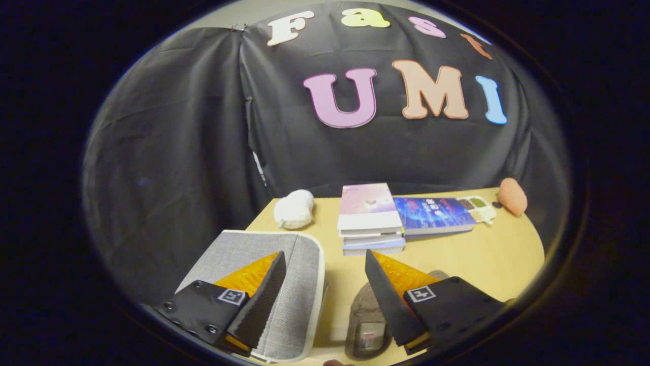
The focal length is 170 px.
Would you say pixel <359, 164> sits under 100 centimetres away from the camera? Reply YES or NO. YES
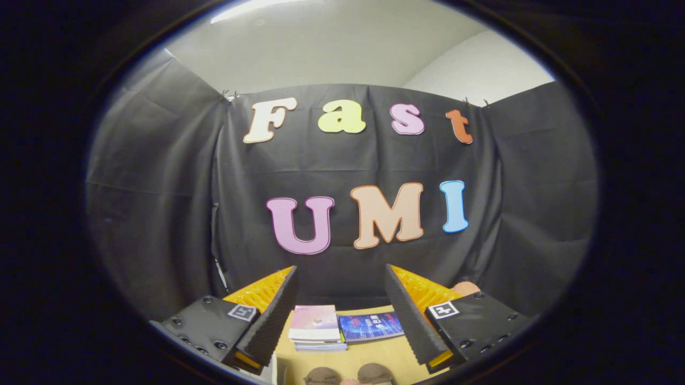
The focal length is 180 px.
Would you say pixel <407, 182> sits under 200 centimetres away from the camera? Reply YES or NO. YES
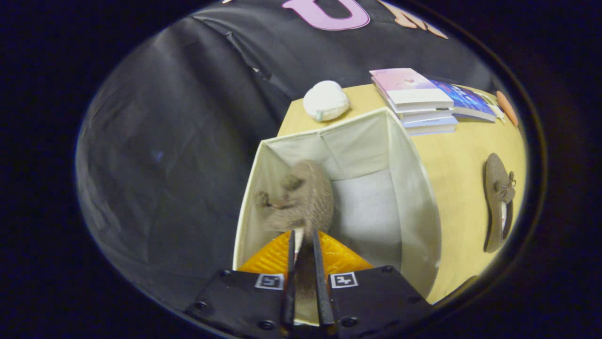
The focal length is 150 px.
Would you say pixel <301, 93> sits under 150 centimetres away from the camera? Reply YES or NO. YES
